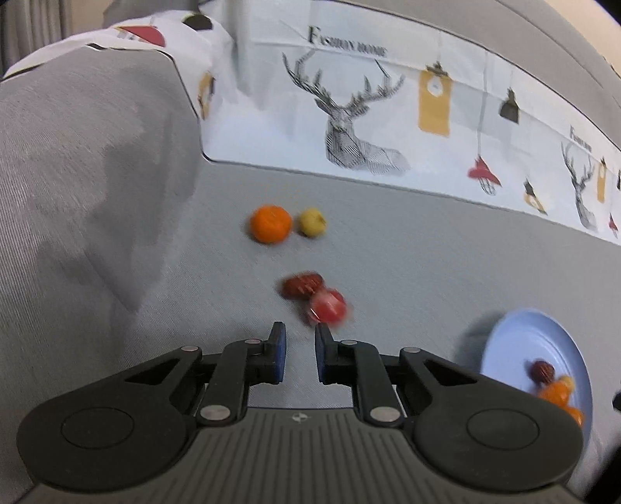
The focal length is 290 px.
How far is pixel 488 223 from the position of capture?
1.136 feet

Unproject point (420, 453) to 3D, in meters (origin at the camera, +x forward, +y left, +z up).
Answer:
(0.046, -0.024, -0.040)

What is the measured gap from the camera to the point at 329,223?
295 mm

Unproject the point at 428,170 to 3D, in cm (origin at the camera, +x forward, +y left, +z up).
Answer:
(39.3, -19.1, 13.6)

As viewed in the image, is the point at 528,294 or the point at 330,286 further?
the point at 528,294

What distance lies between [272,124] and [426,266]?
0.925 feet

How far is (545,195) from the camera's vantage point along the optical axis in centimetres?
42.9

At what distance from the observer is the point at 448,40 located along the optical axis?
33.2 cm

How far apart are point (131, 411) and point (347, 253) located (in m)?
0.241

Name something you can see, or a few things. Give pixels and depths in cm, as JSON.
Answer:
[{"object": "date", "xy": [302, 286], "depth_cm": 22.4}, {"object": "small round shiny-wrapped red fruit", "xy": [327, 306], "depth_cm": 21.1}, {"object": "yellow fruit", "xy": [312, 221], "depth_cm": 26.6}]

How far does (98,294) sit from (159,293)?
76 millimetres

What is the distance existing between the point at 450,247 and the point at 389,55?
314 millimetres

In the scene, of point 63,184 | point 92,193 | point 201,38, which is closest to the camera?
point 63,184

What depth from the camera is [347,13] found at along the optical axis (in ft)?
1.035

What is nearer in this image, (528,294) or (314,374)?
(314,374)

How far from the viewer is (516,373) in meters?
0.208

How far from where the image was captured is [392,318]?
23.8 cm

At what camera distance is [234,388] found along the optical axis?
72 mm
